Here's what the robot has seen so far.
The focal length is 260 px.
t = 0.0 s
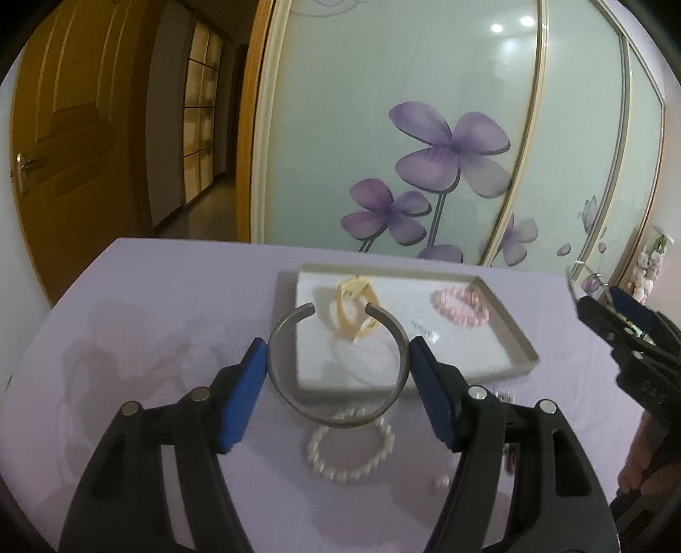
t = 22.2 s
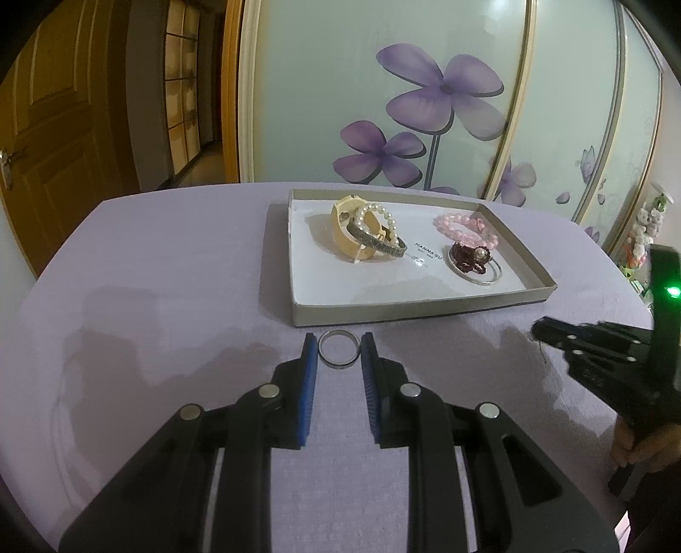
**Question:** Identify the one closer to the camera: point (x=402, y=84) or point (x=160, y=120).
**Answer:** point (x=402, y=84)

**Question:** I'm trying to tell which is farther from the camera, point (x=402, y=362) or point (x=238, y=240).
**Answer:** point (x=238, y=240)

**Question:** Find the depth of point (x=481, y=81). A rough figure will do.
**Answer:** 2 feet

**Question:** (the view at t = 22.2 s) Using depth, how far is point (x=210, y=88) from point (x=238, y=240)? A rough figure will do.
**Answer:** 12 feet

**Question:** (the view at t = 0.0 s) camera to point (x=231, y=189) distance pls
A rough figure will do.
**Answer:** 10 feet

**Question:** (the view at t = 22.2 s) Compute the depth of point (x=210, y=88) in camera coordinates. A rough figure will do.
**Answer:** 8 feet

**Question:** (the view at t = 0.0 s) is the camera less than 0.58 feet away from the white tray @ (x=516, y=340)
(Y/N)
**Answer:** N

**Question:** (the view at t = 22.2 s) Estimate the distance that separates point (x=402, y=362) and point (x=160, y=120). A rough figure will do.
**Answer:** 8 feet

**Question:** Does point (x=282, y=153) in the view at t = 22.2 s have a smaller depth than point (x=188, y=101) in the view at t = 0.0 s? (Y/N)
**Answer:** Y

